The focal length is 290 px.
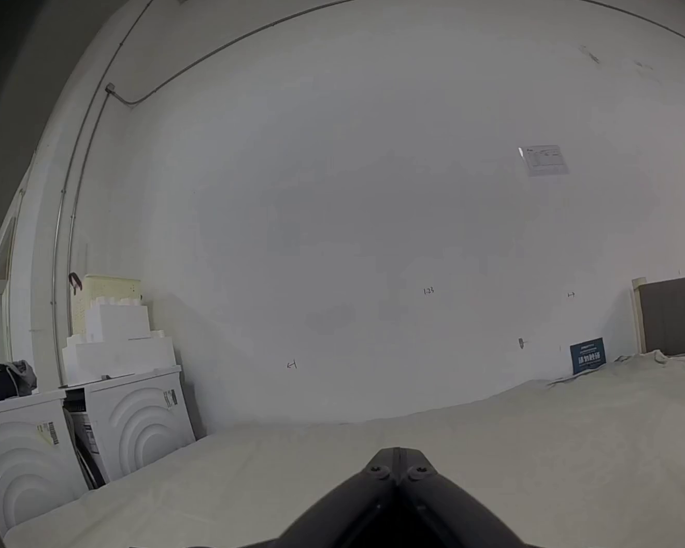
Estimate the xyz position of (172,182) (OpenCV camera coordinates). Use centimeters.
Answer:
(-108.4, -60.6, 165.7)

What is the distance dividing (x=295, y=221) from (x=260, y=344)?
579mm

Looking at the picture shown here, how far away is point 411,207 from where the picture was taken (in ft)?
3.978

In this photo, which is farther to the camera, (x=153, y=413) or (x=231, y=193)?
(x=231, y=193)

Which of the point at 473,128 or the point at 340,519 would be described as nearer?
the point at 340,519

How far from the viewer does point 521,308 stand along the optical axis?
102.4 cm

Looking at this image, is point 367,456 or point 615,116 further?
point 615,116

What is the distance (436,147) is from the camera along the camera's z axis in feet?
4.023

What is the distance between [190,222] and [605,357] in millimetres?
2190

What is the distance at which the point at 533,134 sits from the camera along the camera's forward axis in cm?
111.5

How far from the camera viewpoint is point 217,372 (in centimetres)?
136.4

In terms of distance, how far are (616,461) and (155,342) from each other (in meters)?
1.729

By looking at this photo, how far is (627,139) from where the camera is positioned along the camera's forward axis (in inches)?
37.86

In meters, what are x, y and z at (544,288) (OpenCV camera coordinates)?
(0.817, 0.035, 1.009)

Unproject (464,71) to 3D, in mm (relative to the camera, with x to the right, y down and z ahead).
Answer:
(569, -1114, 1260)

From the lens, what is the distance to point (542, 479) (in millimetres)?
347

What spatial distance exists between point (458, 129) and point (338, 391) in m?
1.303

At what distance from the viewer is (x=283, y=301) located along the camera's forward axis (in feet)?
4.286

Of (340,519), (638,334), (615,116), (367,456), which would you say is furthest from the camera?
(615,116)

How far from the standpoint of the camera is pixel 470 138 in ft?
3.911

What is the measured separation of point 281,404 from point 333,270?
0.651 m

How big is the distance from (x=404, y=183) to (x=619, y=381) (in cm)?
114.0

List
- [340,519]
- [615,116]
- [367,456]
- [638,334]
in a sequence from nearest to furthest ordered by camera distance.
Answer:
[340,519]
[367,456]
[638,334]
[615,116]
